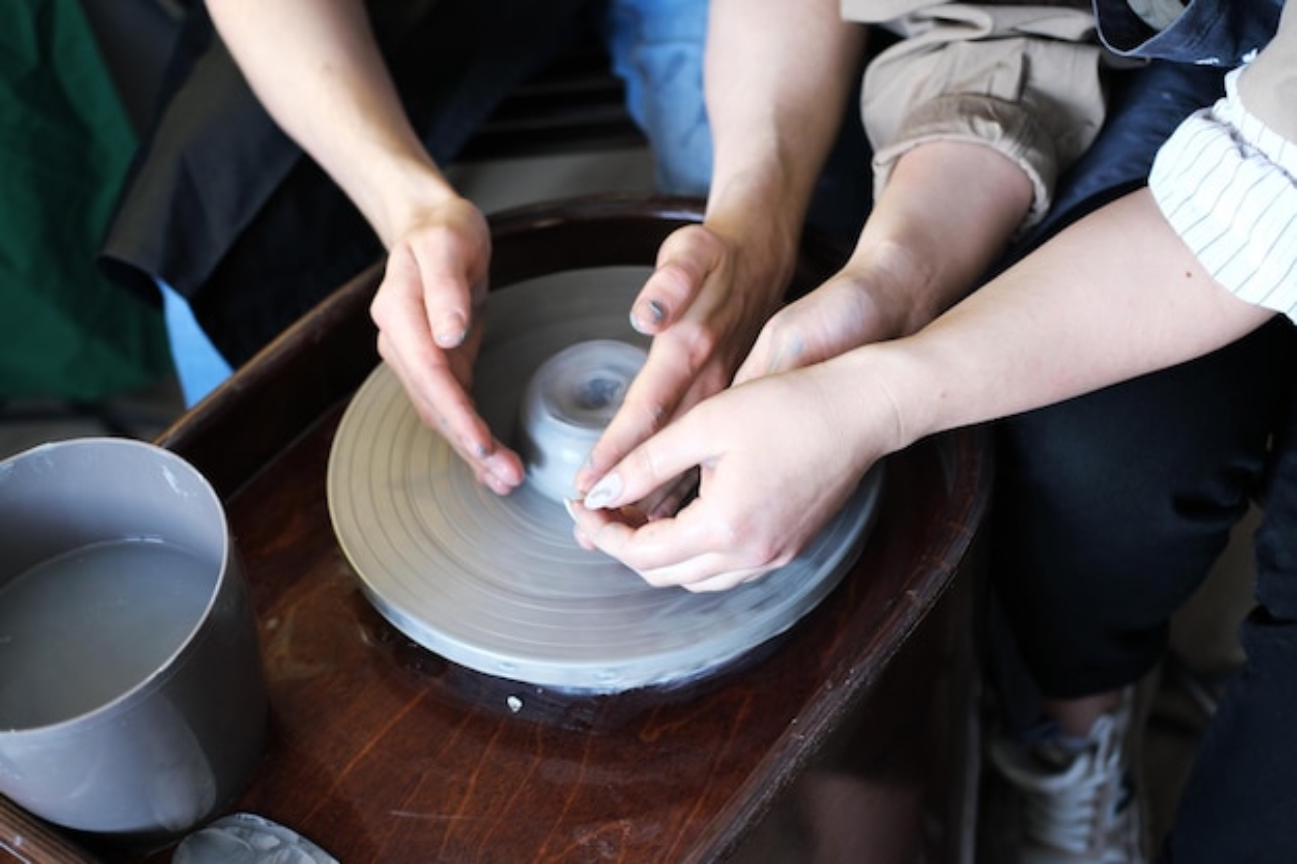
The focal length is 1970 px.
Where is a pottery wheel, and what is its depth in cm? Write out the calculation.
Location: (527, 541)
Endpoints: (340, 425), (763, 641)
Size in pixels = √((763 - 340)² + (641 - 425)²) = 475 px
Physical size ≈ 26.0 cm
Depth = focal length · physical size / size in pixels = 1970 · 26.0 / 475 = 107.8 cm
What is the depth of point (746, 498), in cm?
99.2
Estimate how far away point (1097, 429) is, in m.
1.11
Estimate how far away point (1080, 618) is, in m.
1.22
